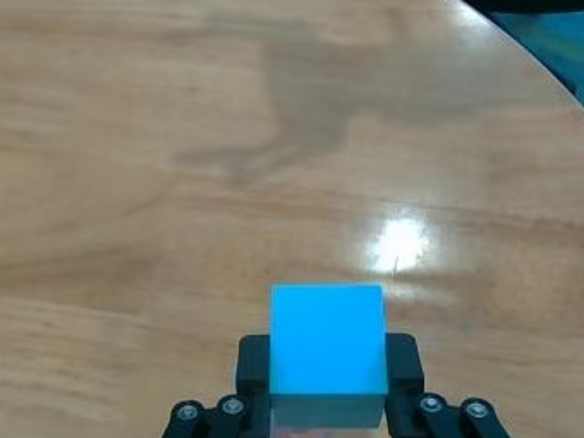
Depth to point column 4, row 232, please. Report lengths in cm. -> 30.0
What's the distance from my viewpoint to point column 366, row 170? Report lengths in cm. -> 33.0
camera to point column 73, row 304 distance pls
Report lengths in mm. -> 283
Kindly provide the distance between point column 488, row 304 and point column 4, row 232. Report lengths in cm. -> 21.5
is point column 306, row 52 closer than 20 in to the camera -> yes
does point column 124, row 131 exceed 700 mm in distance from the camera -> no
